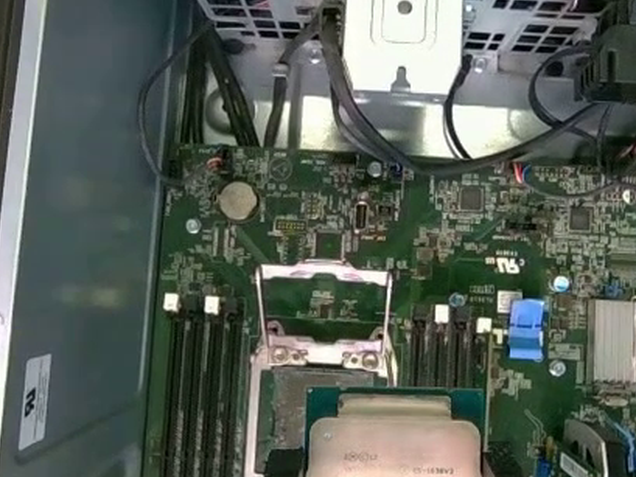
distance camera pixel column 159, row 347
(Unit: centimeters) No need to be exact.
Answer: The depth is 33 cm.
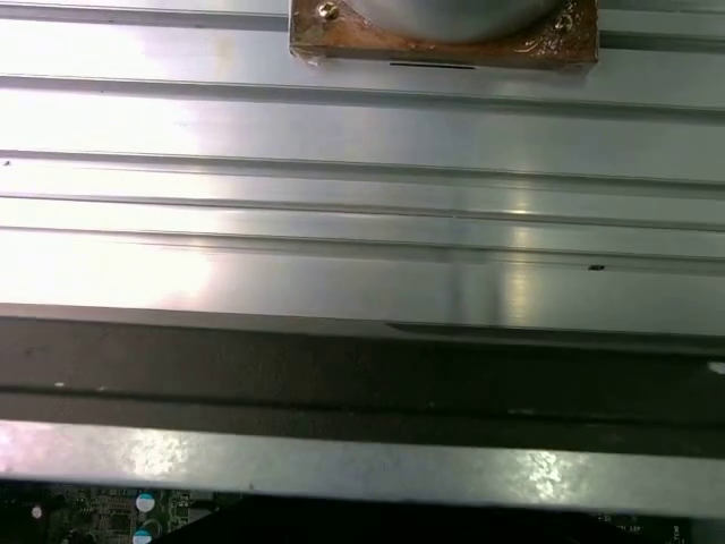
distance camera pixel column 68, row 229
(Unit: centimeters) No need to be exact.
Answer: The depth is 24 cm.
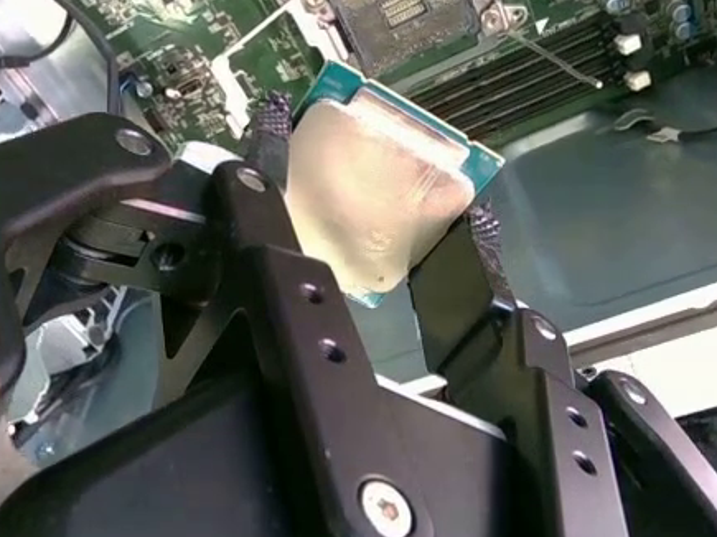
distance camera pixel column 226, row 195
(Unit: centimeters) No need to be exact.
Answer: The depth is 10 cm.
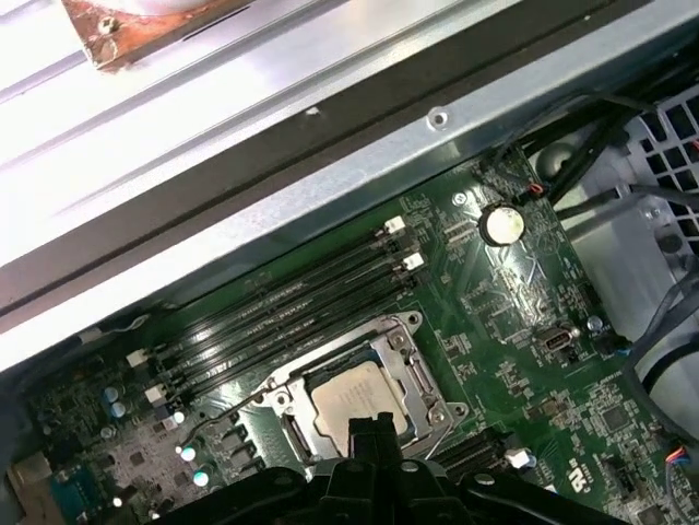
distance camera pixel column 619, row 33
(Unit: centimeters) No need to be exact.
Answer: The depth is 9 cm.
